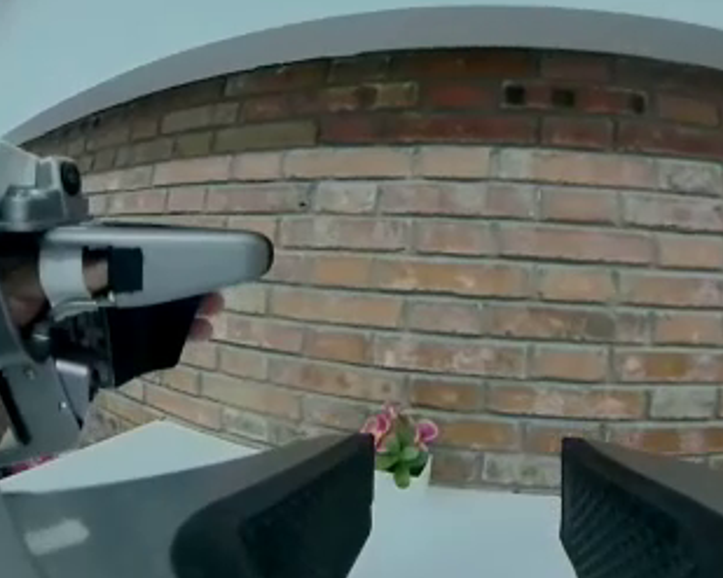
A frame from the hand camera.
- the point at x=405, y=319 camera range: 54 centimeters
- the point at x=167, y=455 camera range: 61 centimeters
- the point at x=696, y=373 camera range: 36 centimeters
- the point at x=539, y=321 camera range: 46 centimeters
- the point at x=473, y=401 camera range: 50 centimeters
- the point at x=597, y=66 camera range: 40 centimeters
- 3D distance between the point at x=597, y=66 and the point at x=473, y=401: 56 centimeters
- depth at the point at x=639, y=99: 38 centimeters
